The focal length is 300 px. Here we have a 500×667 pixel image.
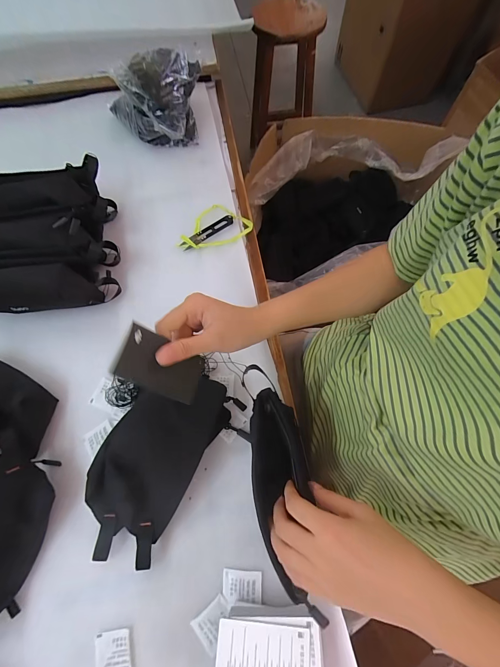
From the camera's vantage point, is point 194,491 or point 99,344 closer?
point 194,491

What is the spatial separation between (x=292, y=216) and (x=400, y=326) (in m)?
0.81

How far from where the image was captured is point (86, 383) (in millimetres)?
432

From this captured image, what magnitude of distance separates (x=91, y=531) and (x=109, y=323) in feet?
0.91

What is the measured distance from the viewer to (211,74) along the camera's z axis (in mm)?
653

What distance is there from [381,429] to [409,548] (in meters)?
0.11

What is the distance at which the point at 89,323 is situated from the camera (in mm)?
461

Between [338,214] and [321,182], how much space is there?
4.75 inches

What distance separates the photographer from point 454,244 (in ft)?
0.76

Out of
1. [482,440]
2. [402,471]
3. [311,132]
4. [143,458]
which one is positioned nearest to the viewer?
[482,440]

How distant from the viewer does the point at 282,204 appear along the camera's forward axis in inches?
38.76

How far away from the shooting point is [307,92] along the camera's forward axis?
4.750 ft

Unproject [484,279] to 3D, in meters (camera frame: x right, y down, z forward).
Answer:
(0.162, -0.037, 0.204)

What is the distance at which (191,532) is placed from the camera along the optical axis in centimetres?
35.4

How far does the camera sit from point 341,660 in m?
0.33

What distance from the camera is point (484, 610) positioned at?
21.2 cm

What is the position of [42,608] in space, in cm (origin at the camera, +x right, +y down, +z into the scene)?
(-23.3, 30.9, 33.2)

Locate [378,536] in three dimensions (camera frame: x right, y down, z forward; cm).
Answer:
(10.6, 16.7, 24.3)

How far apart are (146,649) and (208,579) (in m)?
0.09

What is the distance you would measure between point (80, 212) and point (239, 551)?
506 mm

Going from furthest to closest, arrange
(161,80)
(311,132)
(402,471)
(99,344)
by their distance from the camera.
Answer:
(311,132) > (161,80) > (99,344) > (402,471)

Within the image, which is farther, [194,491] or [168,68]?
[168,68]

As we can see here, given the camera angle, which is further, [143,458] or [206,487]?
[206,487]
